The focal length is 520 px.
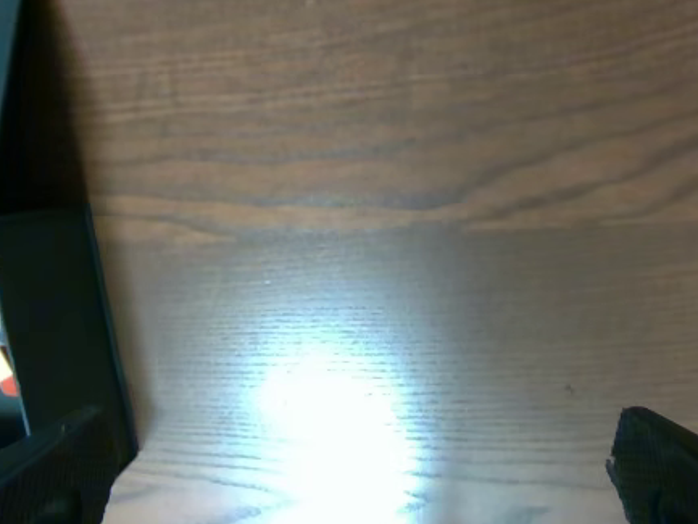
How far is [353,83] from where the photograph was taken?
0.977 ft

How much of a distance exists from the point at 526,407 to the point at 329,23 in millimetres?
255

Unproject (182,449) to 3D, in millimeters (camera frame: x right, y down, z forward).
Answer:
(-116, 131, 369)

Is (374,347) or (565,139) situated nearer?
(565,139)

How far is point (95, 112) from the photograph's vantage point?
12.92 inches

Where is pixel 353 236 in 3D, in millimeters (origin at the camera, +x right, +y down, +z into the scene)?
(3, -16, 316)

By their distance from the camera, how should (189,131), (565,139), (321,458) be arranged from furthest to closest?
(321,458) → (189,131) → (565,139)

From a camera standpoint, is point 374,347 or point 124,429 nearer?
point 374,347

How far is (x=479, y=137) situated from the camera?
0.29m

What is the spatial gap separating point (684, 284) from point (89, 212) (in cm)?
36.4

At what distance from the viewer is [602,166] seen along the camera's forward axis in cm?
28.4

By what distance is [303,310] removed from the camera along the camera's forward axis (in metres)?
0.33

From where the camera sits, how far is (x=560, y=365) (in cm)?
31.0

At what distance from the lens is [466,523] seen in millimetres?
342

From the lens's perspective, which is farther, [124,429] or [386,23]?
[124,429]

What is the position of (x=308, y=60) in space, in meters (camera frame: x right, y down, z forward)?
(-0.023, -0.116, 0.300)

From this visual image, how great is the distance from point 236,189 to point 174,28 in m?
0.10

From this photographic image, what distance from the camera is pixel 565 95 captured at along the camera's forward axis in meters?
0.28

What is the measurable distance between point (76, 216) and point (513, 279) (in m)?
0.27

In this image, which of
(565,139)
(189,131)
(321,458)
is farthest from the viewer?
(321,458)

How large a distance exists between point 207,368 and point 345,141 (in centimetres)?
17.6

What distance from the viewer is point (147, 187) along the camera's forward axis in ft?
1.09
